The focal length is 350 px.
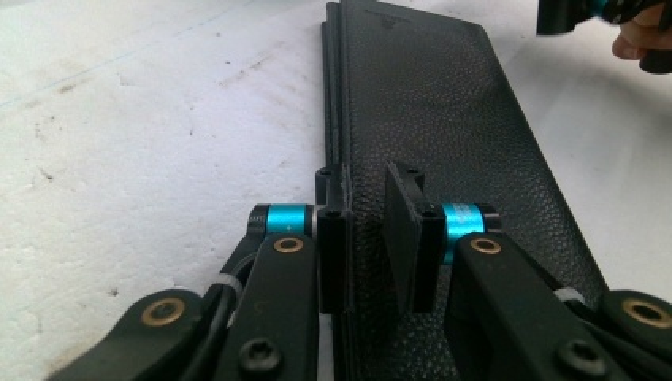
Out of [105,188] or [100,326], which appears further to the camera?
[105,188]

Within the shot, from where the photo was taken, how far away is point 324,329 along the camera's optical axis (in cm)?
9.3

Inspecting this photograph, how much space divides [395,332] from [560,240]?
2.95 inches

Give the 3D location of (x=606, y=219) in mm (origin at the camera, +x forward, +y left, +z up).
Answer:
(161, -128, -14)

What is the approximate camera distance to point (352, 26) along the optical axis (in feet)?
0.592

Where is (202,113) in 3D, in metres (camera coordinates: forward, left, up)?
(0.139, 0.054, 0.031)

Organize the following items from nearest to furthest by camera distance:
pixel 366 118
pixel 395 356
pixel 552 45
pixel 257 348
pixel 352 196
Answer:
1. pixel 257 348
2. pixel 395 356
3. pixel 352 196
4. pixel 366 118
5. pixel 552 45

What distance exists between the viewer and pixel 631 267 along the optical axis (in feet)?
0.485

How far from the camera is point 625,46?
0.232m

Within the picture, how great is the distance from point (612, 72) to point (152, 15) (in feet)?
1.017

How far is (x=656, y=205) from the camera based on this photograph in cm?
17.7

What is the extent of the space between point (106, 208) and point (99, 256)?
0.016m

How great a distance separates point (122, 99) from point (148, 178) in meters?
0.040

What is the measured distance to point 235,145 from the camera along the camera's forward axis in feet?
0.440

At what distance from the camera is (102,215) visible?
107mm

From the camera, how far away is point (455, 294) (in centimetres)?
7.3

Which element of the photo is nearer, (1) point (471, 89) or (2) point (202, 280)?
(2) point (202, 280)

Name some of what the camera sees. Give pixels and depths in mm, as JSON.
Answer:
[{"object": "case", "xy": [442, 119], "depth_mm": 153}]
